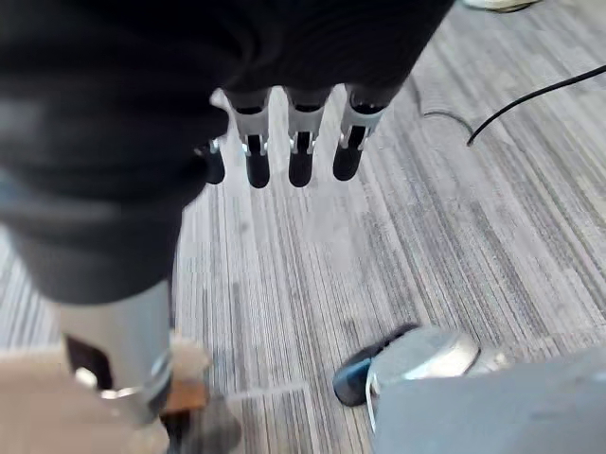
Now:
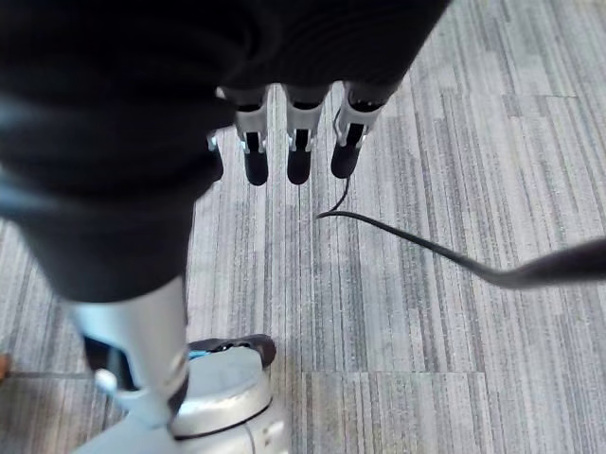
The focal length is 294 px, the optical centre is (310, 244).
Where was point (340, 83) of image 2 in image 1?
on the gripper
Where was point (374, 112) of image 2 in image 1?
on the gripper
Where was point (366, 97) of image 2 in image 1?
on the gripper
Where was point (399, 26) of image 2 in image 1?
on the gripper
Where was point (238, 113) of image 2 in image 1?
on the gripper
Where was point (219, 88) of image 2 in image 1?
on the gripper
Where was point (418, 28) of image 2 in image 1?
on the gripper
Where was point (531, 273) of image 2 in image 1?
on the gripper
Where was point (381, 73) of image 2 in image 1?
on the gripper
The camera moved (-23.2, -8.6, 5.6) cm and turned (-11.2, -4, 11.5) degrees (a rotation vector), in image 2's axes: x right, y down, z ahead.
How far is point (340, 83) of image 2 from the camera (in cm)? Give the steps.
Match in image 1: it moves with the camera, so can't triangulate
Depth ≈ 7.2 cm
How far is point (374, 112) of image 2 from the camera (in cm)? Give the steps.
Match in image 1: it moves with the camera, so can't triangulate
Depth ≈ 6.4 cm
